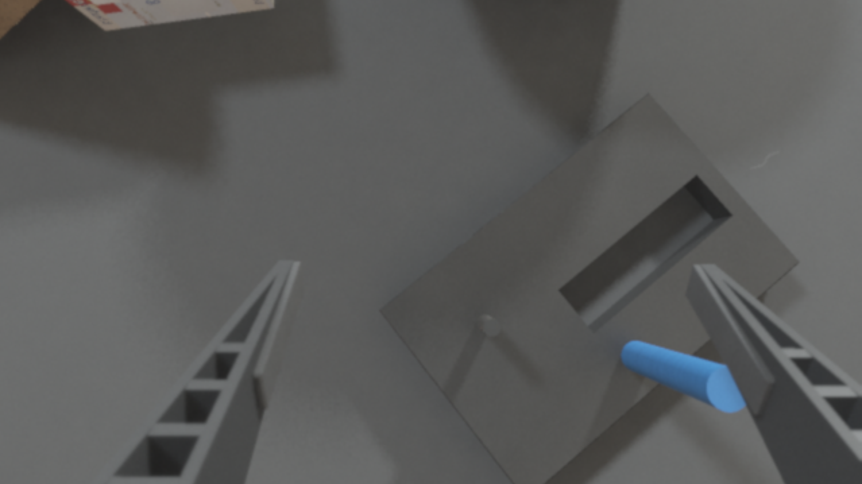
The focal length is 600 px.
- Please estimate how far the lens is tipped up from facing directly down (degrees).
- 4 deg
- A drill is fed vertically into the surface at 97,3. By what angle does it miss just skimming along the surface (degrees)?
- 0 deg
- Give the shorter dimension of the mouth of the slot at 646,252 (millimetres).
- 17 millimeters
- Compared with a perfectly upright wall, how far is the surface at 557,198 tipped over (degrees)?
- 90 deg
